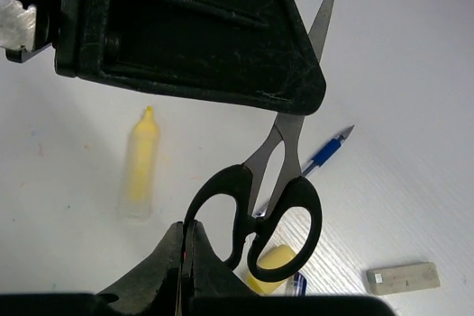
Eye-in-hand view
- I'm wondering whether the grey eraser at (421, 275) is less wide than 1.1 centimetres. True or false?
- false
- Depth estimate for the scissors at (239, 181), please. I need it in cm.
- It's about 14.0 centimetres away.
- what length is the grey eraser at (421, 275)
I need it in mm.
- About 58 millimetres, I think.
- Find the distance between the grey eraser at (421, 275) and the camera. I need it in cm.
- It's about 29.1 centimetres away.
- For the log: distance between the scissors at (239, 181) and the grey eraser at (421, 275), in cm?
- The distance is about 23.9 centimetres.
